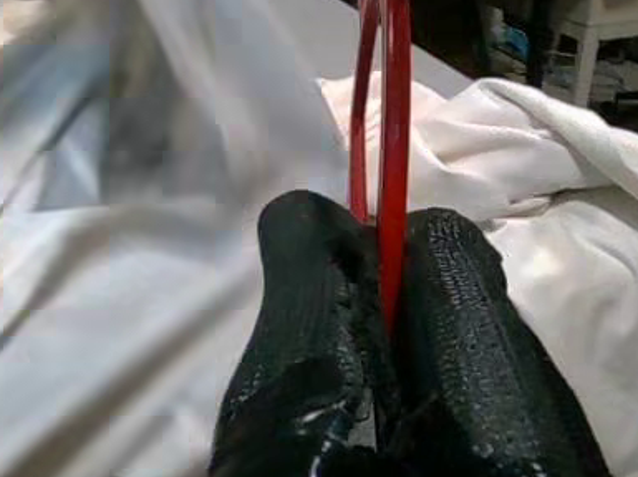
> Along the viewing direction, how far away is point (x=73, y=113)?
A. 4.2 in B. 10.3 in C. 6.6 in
B
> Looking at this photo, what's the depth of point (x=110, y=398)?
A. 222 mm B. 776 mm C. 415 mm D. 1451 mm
A
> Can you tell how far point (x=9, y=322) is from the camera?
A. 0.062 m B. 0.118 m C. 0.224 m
C
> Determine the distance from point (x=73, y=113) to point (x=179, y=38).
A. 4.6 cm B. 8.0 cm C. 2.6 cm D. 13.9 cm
B
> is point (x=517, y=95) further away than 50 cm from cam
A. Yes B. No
B
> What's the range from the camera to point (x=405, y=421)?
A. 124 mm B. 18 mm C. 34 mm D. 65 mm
D
